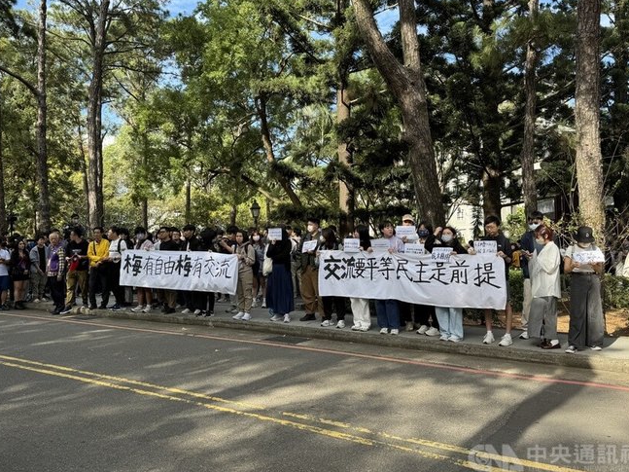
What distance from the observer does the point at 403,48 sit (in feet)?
37.8

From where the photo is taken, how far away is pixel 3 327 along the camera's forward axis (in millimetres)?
10406

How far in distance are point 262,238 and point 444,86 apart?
7.93 m

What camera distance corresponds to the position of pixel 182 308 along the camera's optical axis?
12.2m

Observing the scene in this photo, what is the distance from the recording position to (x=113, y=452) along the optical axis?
13.9ft

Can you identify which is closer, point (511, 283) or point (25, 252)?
point (511, 283)

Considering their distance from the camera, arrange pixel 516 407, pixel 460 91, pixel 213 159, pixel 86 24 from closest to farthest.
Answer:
pixel 516 407 < pixel 460 91 < pixel 213 159 < pixel 86 24

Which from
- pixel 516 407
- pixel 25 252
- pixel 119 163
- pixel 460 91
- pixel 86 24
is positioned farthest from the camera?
pixel 119 163

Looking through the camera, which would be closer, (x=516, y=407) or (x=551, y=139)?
(x=516, y=407)

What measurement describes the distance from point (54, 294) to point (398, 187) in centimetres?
1052

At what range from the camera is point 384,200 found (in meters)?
18.2

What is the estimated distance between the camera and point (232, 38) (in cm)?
1983

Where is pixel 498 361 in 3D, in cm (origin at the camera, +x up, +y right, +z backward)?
(-169, 247, -739)

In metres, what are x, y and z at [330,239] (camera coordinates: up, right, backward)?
(-0.07, 0.29, -10.14)

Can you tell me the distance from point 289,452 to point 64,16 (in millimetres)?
28642

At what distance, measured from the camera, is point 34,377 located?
6.49 metres

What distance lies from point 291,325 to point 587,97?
6732 mm

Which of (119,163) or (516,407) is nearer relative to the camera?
(516,407)

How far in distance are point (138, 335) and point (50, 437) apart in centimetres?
503

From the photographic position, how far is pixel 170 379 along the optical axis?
21.0 feet

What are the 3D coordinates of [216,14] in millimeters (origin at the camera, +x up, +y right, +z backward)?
(8483, -3760, -20265)

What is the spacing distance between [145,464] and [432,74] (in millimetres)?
16234

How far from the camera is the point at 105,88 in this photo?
3031 centimetres
